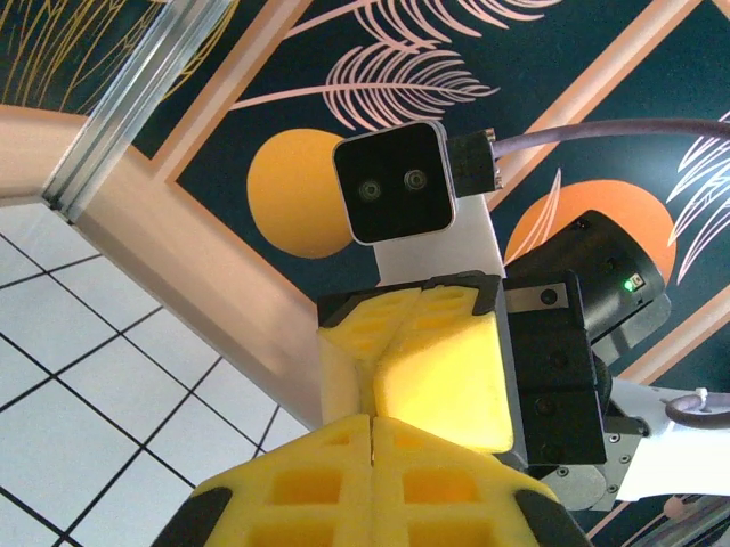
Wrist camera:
Q1. distance from camera to the spot at x=74, y=358 (centimeters)?
A1. 42.6 cm or so.

Q2. Which is further off, the spot at x=602, y=505 or the spot at x=576, y=360?
A2. The spot at x=602, y=505, by depth.

Q3. What distance separates the spot at x=724, y=335 from the camera (centimeters)?
A3. 63.1 cm from the camera.

